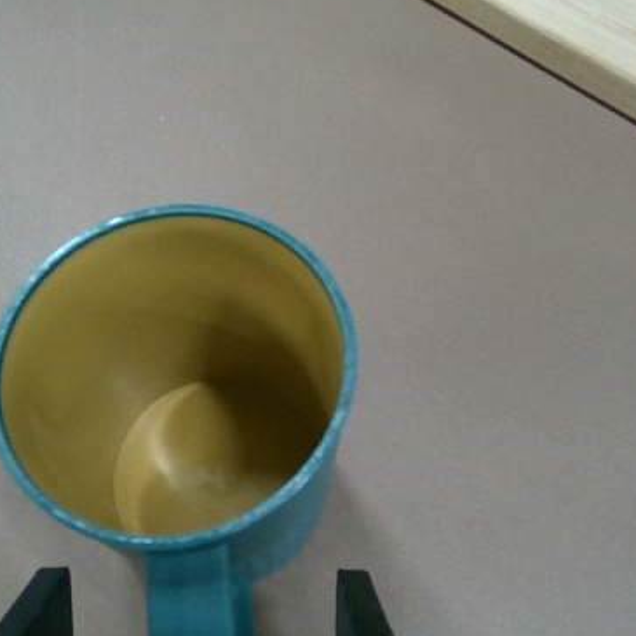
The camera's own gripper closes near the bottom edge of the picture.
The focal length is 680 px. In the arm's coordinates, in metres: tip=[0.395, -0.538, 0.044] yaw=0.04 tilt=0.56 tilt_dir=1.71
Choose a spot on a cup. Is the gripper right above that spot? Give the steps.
Cup: pixel (171, 372)
Where the gripper would land: (201, 625)
Gap right in the image ≈ -0.016 m
Gap up in the image ≈ 0.087 m
Image right, in the arm's axes = (cos(yaw), sin(yaw)) = (cos(0.04), sin(0.04)) = (0.999, 0.040)
Image up, in the arm's axes = (-sin(yaw), cos(yaw)) = (-0.040, 0.999)
Move = gap right × image right + gap up × image up = -0.016 × (0.999, 0.040) + 0.087 × (-0.040, 0.999) = (-0.019, 0.086) m
New position = tip + move = (0.395, -0.538) + (-0.019, 0.086) = (0.376, -0.452) m
Distance to move = √((-0.019)² + 0.086²) = 0.088 m
Lined up (within 0.02 m)? 0.088 ≥ 0.02, so no
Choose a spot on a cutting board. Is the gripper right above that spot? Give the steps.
Cutting board: pixel (608, 14)
Where the gripper would land: (201, 625)
Gap right in the image ≈ 0.175 m
Gap up in the image ≈ 0.255 m
Image right, in the arm's axes = (cos(yaw), sin(yaw)) = (cos(0.04), sin(0.04)) = (0.999, 0.040)
Image up, in the arm's axes = (-sin(yaw), cos(yaw)) = (-0.040, 0.999)
Move = gap right × image right + gap up × image up = 0.175 × (0.999, 0.040) + 0.255 × (-0.040, 0.999) = (0.165, 0.262) m
New position = tip + move = (0.395, -0.538) + (0.165, 0.262) = (0.560, -0.276) m
Distance to move = √(0.165² + 0.262²) = 0.310 m
Lined up (within 0.02 m)? 0.310 ≥ 0.02, so no
